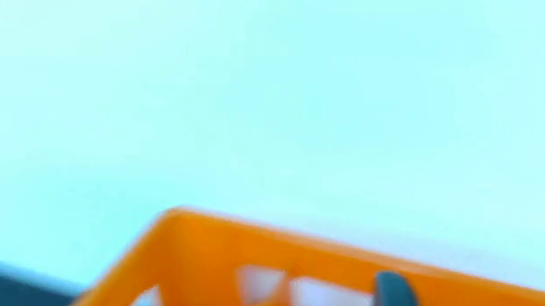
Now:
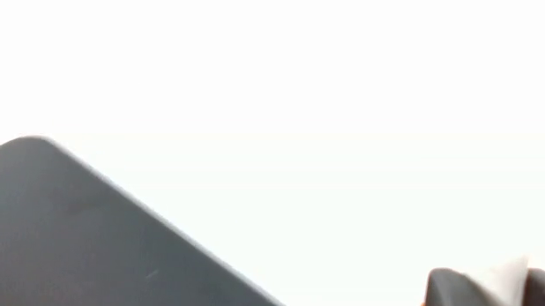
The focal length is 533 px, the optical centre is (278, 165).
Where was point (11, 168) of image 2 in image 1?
out of view
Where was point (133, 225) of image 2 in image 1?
out of view
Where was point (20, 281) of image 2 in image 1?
out of view
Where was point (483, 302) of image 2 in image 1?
on the gripper
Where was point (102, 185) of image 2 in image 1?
out of view
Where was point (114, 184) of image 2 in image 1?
out of view
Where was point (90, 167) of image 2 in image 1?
out of view
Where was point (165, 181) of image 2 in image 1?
out of view
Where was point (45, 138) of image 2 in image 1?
out of view
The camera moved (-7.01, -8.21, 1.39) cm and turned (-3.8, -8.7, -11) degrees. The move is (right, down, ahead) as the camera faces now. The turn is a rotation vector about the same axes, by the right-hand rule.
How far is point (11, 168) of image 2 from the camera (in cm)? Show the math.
Same point in image 1: out of view, so can't triangulate
Estimated depth ~ 50.8 cm
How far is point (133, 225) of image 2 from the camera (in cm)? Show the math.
Same point in image 1: out of view, so can't triangulate
Estimated depth ~ 46.4 cm
